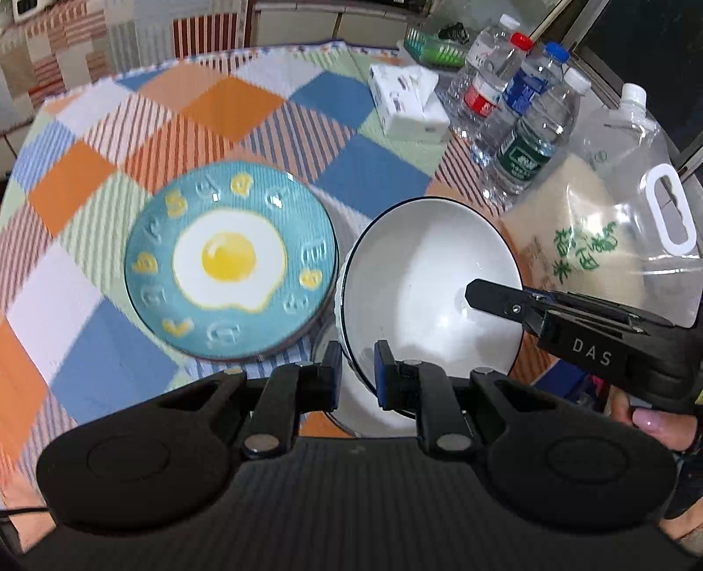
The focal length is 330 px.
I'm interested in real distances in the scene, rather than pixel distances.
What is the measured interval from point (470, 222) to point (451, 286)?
4.0cm

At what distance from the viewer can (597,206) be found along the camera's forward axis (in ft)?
0.885

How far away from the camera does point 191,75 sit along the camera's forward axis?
42.3 centimetres

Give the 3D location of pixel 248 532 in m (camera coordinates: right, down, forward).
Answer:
(-0.016, 0.040, 0.036)

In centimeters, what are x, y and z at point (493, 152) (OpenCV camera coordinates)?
(18.9, -16.3, 40.3)

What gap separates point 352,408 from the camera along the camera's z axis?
266mm

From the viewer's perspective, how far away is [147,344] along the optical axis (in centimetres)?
25.8

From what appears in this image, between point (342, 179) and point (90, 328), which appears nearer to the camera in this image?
point (90, 328)

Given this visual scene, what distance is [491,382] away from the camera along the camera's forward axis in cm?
8.6

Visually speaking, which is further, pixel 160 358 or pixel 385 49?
pixel 385 49

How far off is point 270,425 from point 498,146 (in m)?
0.435

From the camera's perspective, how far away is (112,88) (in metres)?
0.380

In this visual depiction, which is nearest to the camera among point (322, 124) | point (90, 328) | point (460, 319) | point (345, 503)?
point (345, 503)

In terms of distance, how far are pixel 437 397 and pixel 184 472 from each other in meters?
0.063

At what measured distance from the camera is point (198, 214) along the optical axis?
0.980 feet

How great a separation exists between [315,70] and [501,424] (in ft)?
1.881

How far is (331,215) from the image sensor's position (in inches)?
14.28

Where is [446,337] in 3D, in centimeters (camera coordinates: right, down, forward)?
(5.4, 4.1, 19.0)

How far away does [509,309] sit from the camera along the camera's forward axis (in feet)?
0.554

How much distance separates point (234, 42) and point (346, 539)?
4.662ft

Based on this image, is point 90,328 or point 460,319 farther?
point 90,328

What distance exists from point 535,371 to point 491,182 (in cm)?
25.5

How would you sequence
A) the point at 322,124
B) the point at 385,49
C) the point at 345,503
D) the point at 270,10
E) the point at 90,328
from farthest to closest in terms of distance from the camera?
1. the point at 270,10
2. the point at 385,49
3. the point at 322,124
4. the point at 90,328
5. the point at 345,503
